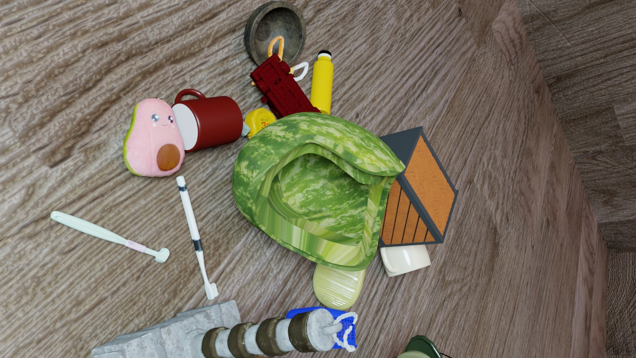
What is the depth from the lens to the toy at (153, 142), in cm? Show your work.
Opposite edges: (153, 97), (153, 176)
Actual size across the line of sight ≈ 10.7 cm
Size in the image = 176 - 97 = 79 px
Focal length ≈ 460 px
Distance = focal length · actual size / size in the image = 460 · 10.7 / 79 = 62.3 cm
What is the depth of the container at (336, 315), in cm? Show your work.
Opposite edges: (286, 318), (355, 330)
Actual size across the line of sight ≈ 11.9 cm
Size in the image = √((355 - 286)² + (330 - 318)²) = 70 px
Distance = focal length · actual size / size in the image = 460 · 11.9 / 70 = 78.2 cm
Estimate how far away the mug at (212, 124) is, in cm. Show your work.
Opposite edges: (175, 118), (242, 118)
Actual size across the line of sight ≈ 10.0 cm
Size in the image = 242 - 175 = 67 px
Distance = focal length · actual size / size in the image = 460 · 10.0 / 67 = 68.7 cm
